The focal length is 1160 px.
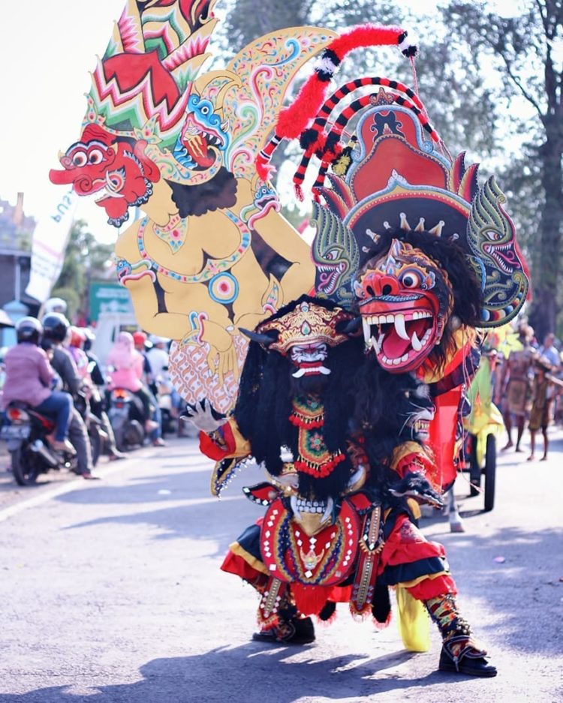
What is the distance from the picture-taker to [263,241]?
5918mm

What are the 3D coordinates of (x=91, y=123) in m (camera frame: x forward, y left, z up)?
(6.13, 1.01, 1.21)

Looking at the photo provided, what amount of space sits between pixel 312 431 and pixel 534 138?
15641mm

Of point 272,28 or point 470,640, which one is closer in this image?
point 470,640

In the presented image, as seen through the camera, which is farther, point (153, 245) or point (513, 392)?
point (513, 392)

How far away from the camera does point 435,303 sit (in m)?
5.19

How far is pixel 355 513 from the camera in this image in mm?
5270

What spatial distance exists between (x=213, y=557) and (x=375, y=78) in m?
3.88

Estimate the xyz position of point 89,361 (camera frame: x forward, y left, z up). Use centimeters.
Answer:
(1484, 246, -13)

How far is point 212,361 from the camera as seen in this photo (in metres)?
5.88

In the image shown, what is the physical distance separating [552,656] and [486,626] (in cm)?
72

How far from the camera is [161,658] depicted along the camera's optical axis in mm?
5383

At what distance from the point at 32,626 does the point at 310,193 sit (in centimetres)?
266

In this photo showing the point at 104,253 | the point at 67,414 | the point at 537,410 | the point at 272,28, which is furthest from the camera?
the point at 104,253

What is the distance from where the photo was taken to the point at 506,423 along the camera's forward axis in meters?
18.4

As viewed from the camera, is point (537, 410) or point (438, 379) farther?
point (537, 410)

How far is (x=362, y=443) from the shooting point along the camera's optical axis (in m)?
5.31

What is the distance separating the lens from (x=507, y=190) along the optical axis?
2266 centimetres

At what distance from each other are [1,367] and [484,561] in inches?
428

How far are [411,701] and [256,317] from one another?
6.87 feet

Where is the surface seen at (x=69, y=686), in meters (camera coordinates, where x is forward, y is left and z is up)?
(4.89, 0.90, -1.42)

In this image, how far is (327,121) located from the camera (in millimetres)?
5801

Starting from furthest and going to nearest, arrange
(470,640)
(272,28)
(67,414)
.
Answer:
1. (272,28)
2. (67,414)
3. (470,640)
